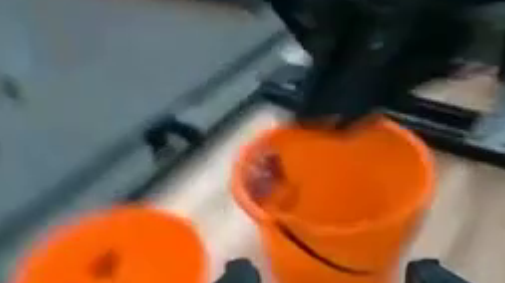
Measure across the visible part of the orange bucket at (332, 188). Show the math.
Actual span ≈ 15.7 cm
Edge pixels: (236, 164), (406, 243)
Span in the image = sqrt((406 - 236)^2 + (243 - 164)^2) = 187 px
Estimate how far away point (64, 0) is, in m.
3.554
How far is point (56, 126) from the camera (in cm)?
254.6
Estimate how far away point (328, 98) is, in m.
0.354
